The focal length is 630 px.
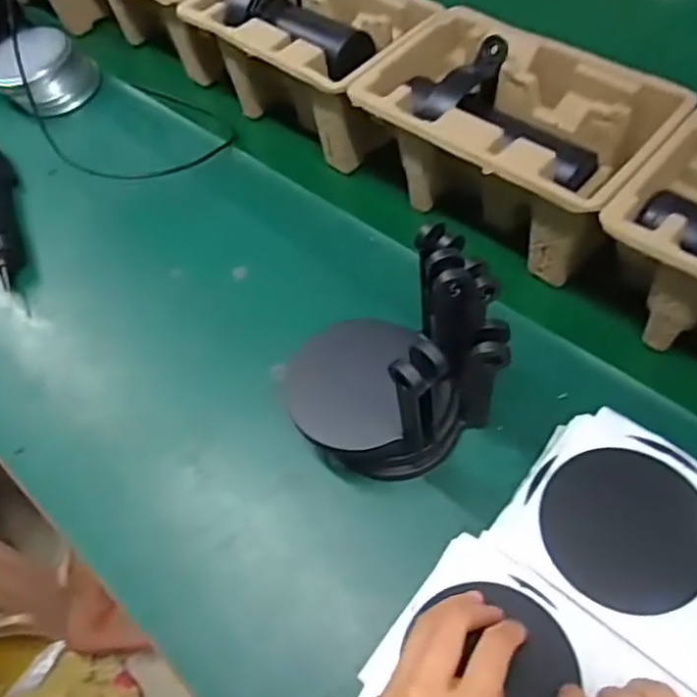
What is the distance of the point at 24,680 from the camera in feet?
3.255

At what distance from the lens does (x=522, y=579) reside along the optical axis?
1.218 feet

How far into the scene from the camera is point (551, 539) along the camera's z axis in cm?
37.6

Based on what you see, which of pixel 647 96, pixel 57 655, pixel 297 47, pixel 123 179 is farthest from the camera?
pixel 57 655

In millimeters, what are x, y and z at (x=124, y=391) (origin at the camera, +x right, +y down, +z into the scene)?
(-176, 34, 493)

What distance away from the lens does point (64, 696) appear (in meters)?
0.911

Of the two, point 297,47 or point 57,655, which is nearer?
point 297,47

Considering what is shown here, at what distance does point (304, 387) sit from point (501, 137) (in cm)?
23.1

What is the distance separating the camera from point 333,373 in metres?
0.434

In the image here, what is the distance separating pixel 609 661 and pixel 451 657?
0.099 m

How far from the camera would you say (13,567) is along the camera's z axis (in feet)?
3.061

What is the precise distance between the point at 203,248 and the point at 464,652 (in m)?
0.387

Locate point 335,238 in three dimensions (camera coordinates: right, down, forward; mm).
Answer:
(-11, -95, 547)

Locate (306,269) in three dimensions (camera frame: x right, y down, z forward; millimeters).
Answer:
(-36, -67, 533)

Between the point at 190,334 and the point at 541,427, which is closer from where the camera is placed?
the point at 541,427

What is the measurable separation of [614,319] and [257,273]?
0.289 metres

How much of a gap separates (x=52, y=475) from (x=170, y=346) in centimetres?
12.9

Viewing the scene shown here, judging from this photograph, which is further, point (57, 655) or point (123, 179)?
point (57, 655)

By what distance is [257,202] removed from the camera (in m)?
0.572

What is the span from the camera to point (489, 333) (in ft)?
1.222

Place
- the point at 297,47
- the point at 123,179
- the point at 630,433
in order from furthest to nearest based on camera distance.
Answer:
the point at 123,179 → the point at 297,47 → the point at 630,433

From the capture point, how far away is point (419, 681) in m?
0.300

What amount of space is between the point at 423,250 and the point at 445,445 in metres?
0.138
